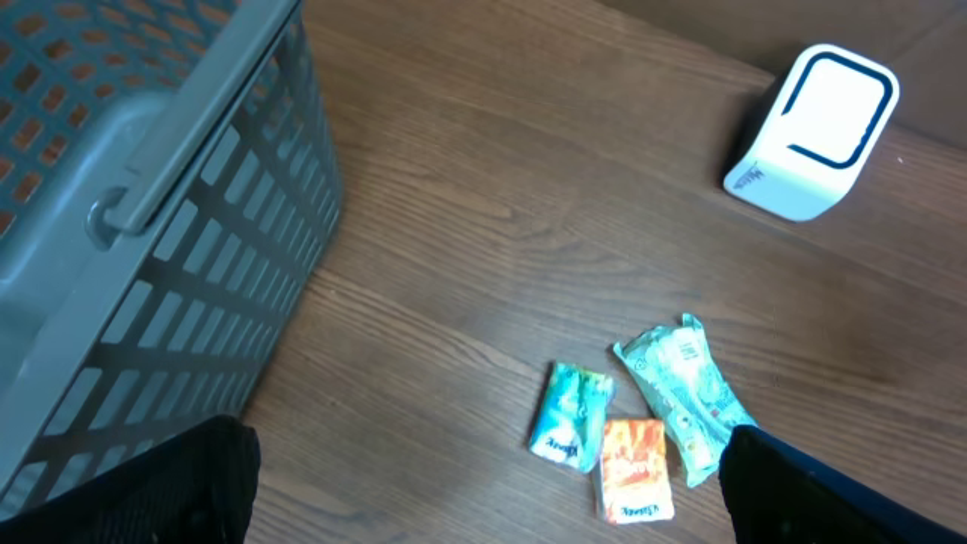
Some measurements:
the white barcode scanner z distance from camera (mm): 411
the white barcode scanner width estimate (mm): 93
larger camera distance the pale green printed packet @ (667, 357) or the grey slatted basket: pale green printed packet
